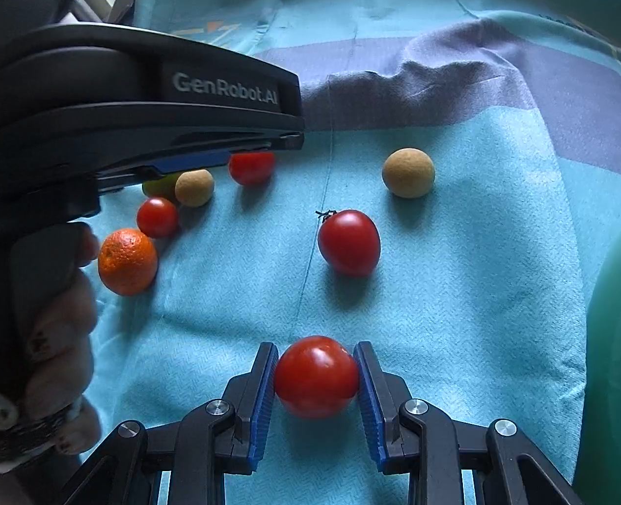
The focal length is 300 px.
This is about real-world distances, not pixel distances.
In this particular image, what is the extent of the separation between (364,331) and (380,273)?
28 millimetres

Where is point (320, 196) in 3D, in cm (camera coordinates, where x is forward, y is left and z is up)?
(16.8, -0.5, 3.1)

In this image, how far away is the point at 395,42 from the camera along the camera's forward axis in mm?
221

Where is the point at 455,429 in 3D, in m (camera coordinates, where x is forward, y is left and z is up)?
(0.062, -0.038, -0.046)

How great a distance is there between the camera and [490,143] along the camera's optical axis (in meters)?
0.12

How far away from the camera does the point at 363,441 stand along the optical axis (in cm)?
10.5

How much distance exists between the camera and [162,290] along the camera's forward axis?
17.2cm

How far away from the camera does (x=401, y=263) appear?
138mm

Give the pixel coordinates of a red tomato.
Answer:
(316,377)

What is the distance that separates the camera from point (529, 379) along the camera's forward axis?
0.260 feet

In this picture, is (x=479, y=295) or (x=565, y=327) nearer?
(x=565, y=327)

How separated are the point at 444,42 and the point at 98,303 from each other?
318 millimetres

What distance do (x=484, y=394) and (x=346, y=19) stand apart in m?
0.36

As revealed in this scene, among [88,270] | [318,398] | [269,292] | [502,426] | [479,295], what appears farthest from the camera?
[88,270]

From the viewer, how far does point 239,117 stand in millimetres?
70

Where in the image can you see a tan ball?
(409, 173)

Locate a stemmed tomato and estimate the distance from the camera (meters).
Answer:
(350, 243), 0.127 meters

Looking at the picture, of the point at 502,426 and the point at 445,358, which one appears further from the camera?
the point at 445,358

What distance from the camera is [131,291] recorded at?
0.527 feet

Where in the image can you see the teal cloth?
[465, 304]

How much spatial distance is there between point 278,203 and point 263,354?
0.10 m
